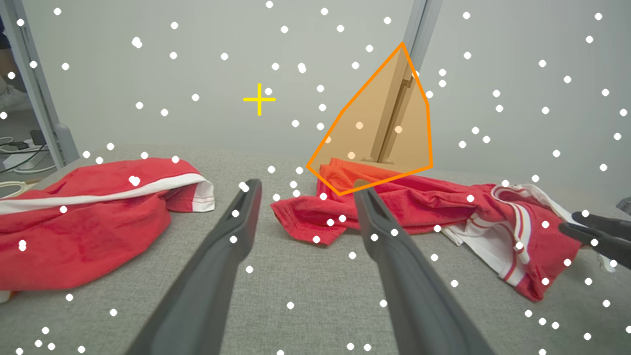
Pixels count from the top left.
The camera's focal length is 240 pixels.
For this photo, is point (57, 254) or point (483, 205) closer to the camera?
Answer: point (57, 254)
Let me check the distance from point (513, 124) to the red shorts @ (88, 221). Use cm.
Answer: 98.5
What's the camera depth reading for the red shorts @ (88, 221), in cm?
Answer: 20.6
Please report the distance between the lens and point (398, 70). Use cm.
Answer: 65.1
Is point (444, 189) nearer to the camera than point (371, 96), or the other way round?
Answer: point (444, 189)
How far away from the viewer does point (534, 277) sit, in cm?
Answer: 23.0
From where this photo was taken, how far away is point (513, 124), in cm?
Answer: 72.6
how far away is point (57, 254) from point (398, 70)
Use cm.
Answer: 72.3
